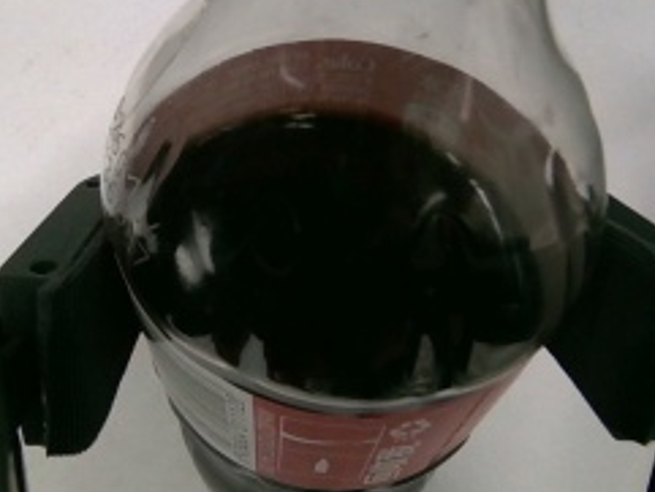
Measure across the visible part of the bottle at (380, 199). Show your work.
Actual size: about 7.1 cm
Edges: (104, 199), (604, 199)
Apparent size = 604 - 104 = 500 px
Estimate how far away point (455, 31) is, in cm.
6.3
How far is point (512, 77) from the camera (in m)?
0.068
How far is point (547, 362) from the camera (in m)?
0.183
